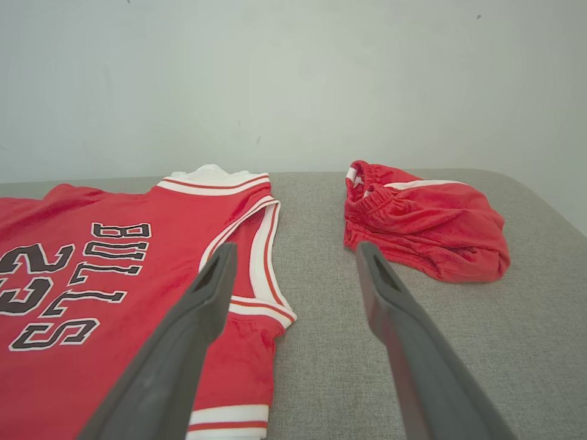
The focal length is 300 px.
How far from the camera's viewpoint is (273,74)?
1.706 ft

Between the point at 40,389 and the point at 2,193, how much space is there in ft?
1.30

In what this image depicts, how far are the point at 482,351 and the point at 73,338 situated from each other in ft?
1.01

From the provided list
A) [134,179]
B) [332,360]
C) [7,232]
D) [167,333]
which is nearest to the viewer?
[167,333]

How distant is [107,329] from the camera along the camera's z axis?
0.23 m

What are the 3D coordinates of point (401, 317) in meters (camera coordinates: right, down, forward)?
(0.028, 0.025, 0.076)

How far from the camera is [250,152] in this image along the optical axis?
0.60 meters

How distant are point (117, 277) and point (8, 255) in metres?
0.14

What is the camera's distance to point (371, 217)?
27.5 cm

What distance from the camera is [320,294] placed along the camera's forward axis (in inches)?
10.02

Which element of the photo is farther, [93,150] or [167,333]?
[93,150]

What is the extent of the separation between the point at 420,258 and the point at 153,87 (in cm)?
53.4

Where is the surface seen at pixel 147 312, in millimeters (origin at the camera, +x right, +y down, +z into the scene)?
(-117, 74, 244)

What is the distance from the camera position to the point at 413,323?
0.243 feet

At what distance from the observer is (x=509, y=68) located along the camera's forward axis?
1.604ft

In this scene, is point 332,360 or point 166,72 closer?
point 332,360

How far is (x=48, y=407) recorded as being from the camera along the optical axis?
19.3 centimetres

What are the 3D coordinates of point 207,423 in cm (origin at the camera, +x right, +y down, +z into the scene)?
(-5.3, 12.4, 18.3)

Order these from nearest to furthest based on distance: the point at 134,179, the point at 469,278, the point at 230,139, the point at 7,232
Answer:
the point at 469,278 → the point at 7,232 → the point at 134,179 → the point at 230,139

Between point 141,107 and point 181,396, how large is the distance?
615 mm

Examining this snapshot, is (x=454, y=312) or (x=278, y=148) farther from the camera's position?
(x=278, y=148)

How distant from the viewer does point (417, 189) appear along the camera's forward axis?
12.54 inches

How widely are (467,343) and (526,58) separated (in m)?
0.52
